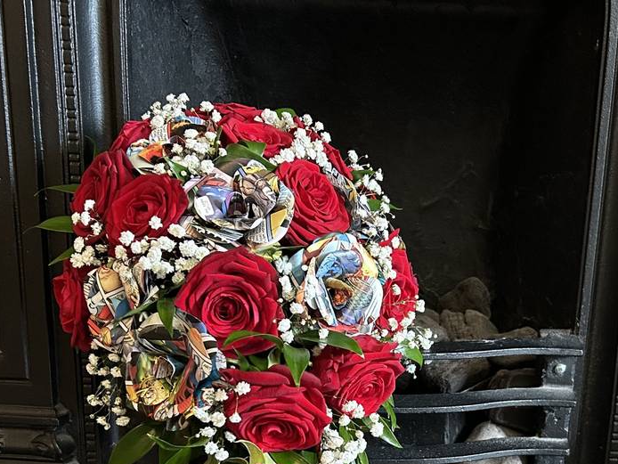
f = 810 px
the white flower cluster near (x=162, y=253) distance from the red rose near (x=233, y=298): 7.2 cm
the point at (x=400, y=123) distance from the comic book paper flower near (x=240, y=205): 53.0 cm
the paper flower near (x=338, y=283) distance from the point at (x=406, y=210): 52.8 cm
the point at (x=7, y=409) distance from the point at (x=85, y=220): 31.0 cm
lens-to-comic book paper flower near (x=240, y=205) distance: 55.8 cm
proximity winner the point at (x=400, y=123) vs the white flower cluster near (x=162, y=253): the white flower cluster near (x=162, y=253)
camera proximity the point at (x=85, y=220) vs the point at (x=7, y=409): the point at (x=85, y=220)
